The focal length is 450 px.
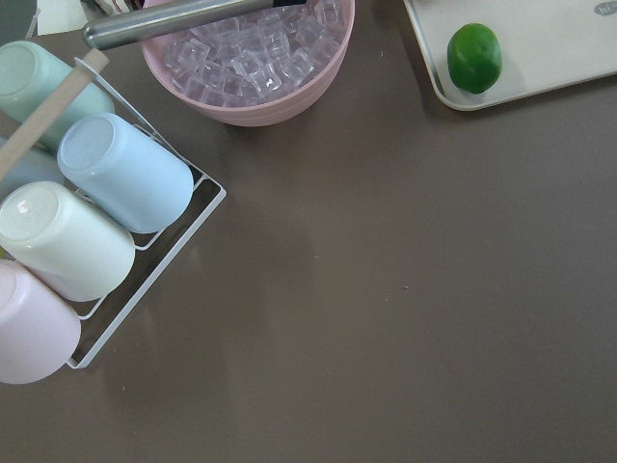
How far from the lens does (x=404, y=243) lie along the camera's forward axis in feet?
1.424

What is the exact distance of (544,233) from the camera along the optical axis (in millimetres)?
422

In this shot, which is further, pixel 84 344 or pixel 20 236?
pixel 84 344

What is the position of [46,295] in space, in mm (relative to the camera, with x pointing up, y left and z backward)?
(-46, 195, -333)

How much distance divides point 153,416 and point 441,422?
263 mm

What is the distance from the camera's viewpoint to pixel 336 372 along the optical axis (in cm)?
41.2

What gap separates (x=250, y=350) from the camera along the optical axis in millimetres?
426

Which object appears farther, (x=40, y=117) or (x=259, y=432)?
(x=259, y=432)

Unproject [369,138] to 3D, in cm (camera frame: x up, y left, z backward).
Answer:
(9.9, -6.3, -46.5)

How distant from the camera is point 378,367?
409 mm

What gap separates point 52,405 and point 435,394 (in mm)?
364

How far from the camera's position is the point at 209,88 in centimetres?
41.8

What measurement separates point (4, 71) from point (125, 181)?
0.136 meters

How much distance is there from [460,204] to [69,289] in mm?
352

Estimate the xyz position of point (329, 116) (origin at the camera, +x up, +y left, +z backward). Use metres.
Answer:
(0.125, -0.022, -0.476)

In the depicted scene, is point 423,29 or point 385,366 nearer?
point 385,366

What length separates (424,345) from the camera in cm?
40.9

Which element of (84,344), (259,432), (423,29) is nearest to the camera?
(259,432)

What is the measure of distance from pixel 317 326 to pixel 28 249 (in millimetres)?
245

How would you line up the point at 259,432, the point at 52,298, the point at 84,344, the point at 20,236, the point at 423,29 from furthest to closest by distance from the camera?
the point at 423,29, the point at 84,344, the point at 259,432, the point at 52,298, the point at 20,236

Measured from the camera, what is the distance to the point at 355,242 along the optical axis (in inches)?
17.32

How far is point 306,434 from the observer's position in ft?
1.320

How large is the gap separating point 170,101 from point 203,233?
162 mm
